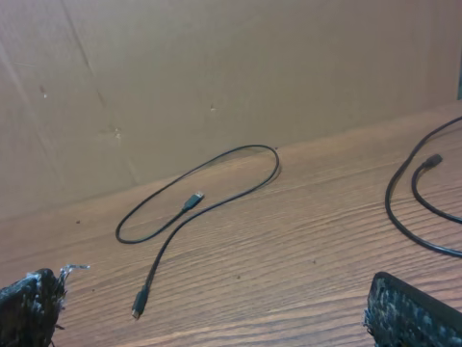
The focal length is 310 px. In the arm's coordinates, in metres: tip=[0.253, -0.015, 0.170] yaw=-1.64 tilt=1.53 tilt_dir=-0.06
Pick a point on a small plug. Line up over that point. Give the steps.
Small plug: at (142, 294)
Where the gripper would land: below the image
Error right in the image ~ -0.141 m
Error up in the image ~ 0.187 m
Image right, in the arm's axes = (cos(yaw), sin(yaw)) = (cos(-1.64), sin(-1.64)) = (-0.069, -0.998)
Image up, in the arm's axes = (-sin(yaw), cos(yaw)) = (0.998, -0.069)
Move = error right * image right + error up * image up = -0.141 * (-0.069, -0.998) + 0.187 * (0.998, -0.069) = (0.196, 0.128) m
New position = tip + move = (0.253, -0.015) + (0.196, 0.128) = (0.449, 0.113) m
Distance to move = sqrt(0.196**2 + 0.128**2) = 0.234 m
Already lined up (within 0.02 m)? 0.234 >= 0.02, so no
